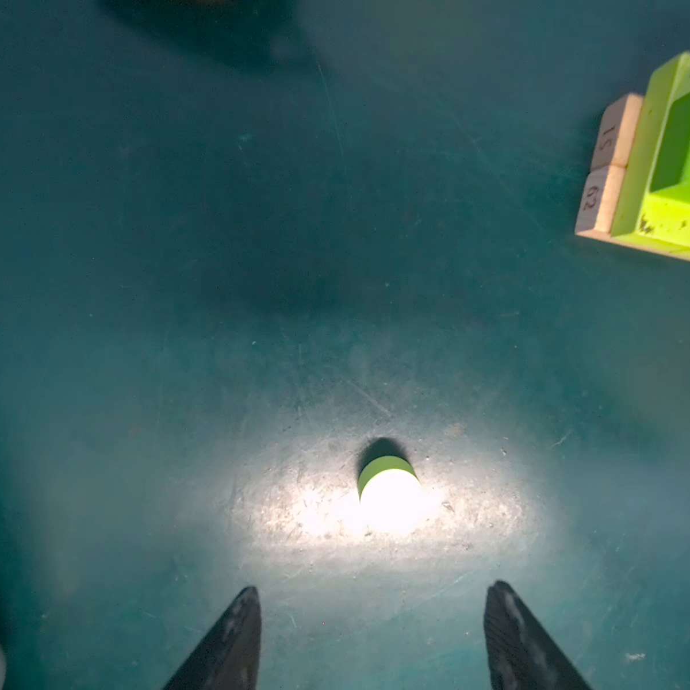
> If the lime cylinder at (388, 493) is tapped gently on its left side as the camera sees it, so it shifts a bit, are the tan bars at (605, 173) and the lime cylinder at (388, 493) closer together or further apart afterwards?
closer together
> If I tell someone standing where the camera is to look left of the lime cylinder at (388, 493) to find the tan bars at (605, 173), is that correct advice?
no
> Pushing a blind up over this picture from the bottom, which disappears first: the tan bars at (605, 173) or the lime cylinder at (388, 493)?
the lime cylinder
